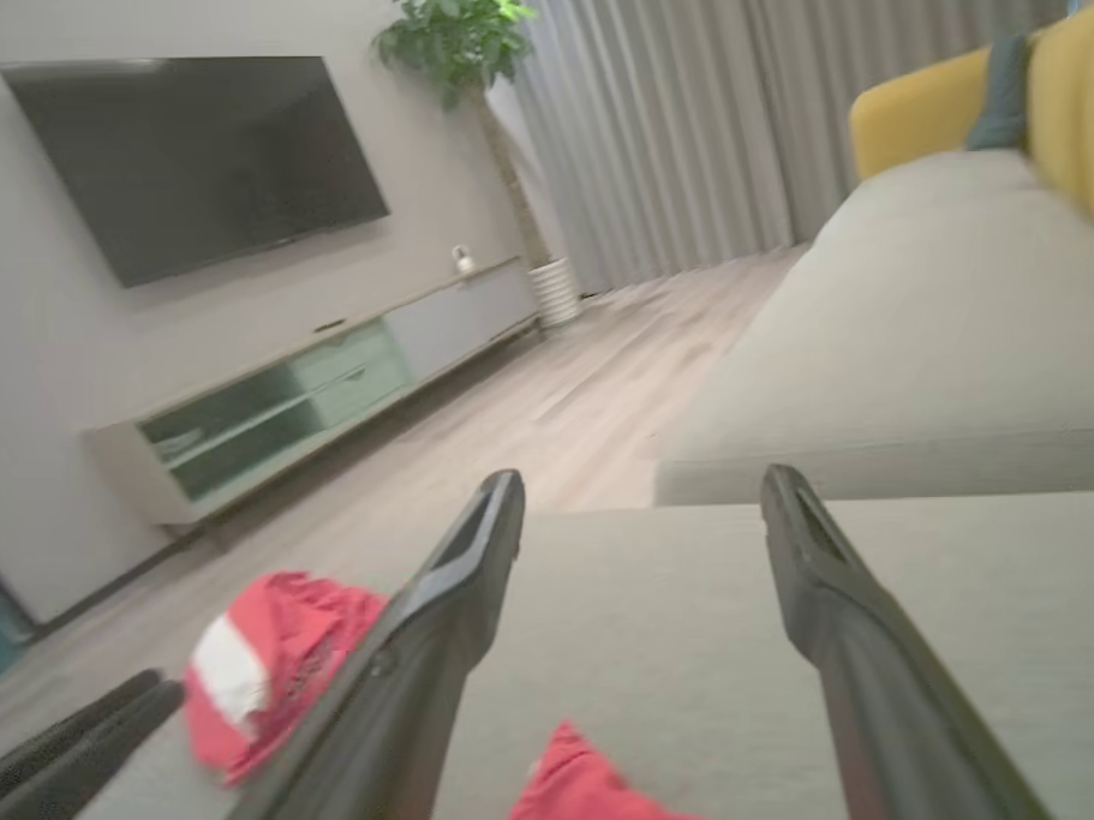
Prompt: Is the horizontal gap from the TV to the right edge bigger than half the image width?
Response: yes

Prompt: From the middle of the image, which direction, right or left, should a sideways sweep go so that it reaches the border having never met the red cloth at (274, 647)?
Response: right

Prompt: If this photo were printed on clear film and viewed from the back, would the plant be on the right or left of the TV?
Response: left

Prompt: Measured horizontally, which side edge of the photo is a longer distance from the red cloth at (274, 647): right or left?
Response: right

